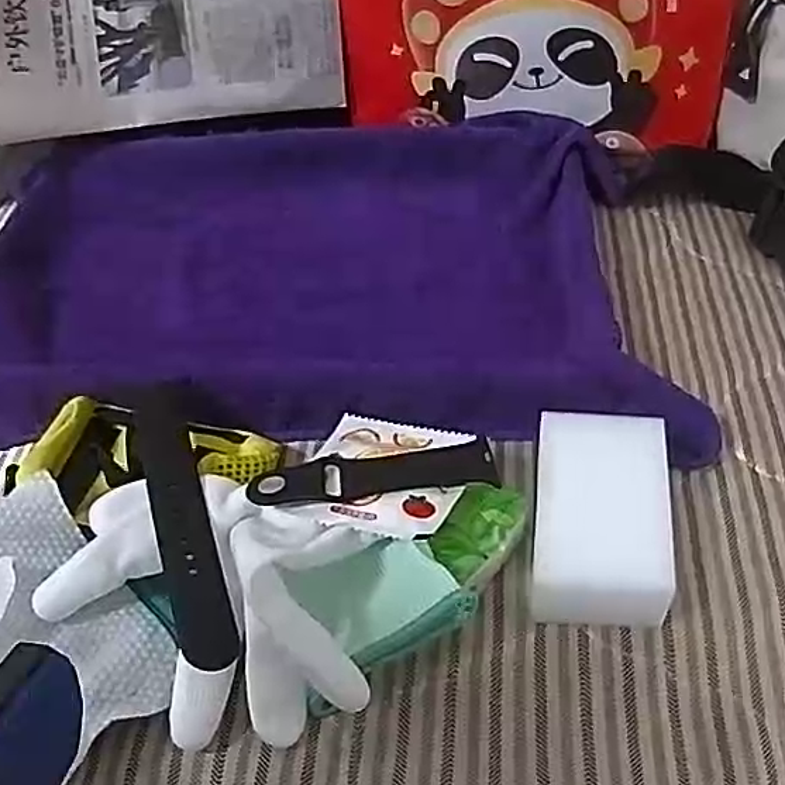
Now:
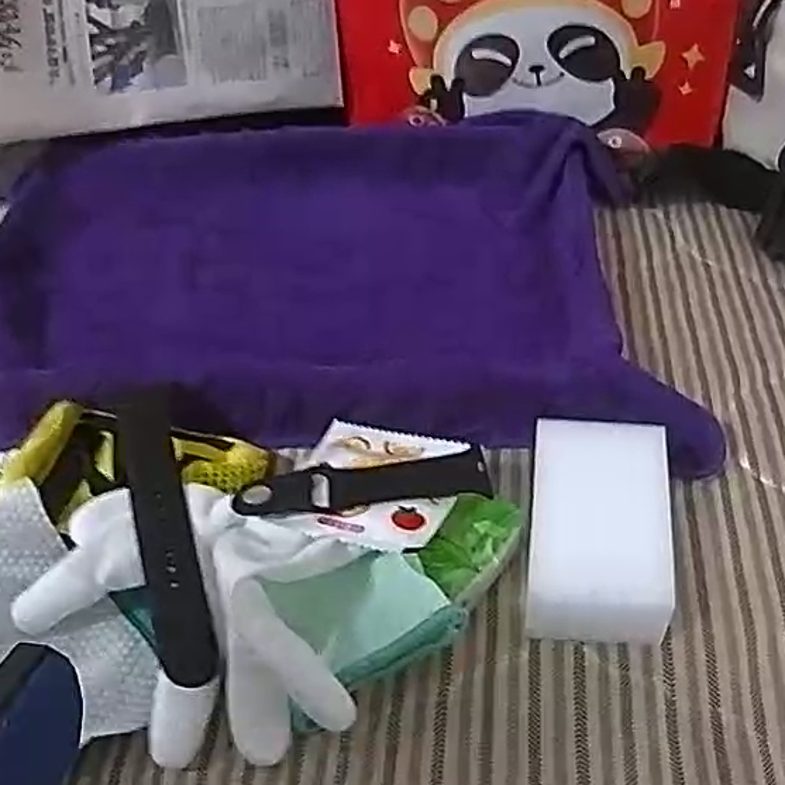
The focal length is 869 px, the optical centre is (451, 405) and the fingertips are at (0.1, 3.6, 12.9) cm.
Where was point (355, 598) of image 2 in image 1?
[367, 584]
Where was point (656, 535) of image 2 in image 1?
[655, 522]
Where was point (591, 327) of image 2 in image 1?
[590, 323]
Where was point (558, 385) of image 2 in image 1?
[559, 379]
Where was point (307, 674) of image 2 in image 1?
[324, 657]
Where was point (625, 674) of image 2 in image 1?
[627, 656]
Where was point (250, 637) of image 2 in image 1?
[268, 621]
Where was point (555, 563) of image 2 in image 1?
[559, 549]
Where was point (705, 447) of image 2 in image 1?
[702, 438]
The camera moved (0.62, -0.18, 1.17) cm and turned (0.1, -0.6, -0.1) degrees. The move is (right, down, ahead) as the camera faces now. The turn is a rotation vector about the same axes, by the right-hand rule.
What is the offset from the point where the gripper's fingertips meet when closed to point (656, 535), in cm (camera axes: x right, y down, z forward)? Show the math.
In image 1: (655, 522)
Lens distortion: too large to triangulate
Depth ≈ 29.4 cm
Right of the camera ≈ 7.1 cm
Down from the camera ≈ 4.5 cm
Offset = (right, down, depth) - fingertips = (7.1, 4.5, 29.4) - (0.1, 3.6, 12.9) = (7.0, 0.9, 16.5) cm
Between the fingers? no
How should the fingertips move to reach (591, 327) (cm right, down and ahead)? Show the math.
In image 1: (590, 323)
Lens distortion: small
Without the rotation = (590, 323) rotated by (-0.1, 0.6, 0.1) degrees = (599, 325)
Disparity in x = 599 - 591 = 8 px, too small to triangulate
Depth ≈ 36.5 cm
Right of the camera = (x - centre x) × depth / focal length = (591 - 451) × 36.5 / 869 = 5.9 cm
Down from the camera = (y - centre y) × depth / focal length = (327 - 405) × 36.5 / 869 = -3.3 cm
Offset = (right, down, depth) - fingertips = (5.9, -3.3, 36.5) - (0.1, 3.6, 12.9) = (5.8, -6.9, 23.6) cm
Between the fingers? no
